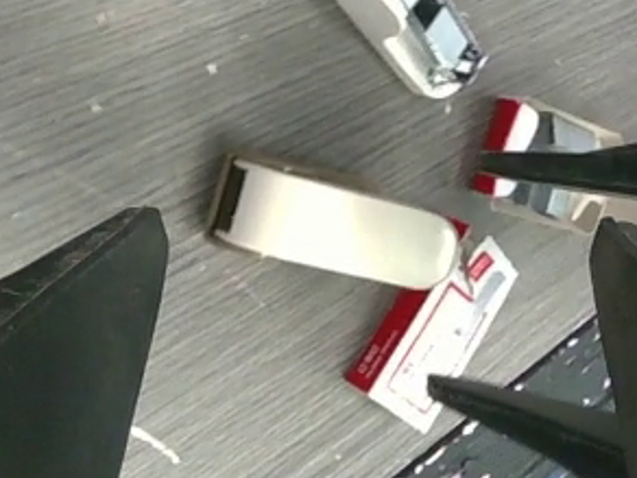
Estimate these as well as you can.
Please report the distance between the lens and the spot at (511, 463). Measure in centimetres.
about 37.6 cm
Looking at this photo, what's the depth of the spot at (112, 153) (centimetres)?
about 22.9 cm
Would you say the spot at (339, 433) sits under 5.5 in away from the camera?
nope
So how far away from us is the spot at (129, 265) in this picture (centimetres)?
about 13.4 cm
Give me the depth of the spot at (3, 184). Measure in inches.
about 8.4 in
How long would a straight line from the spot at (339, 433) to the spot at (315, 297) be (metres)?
about 0.054 m
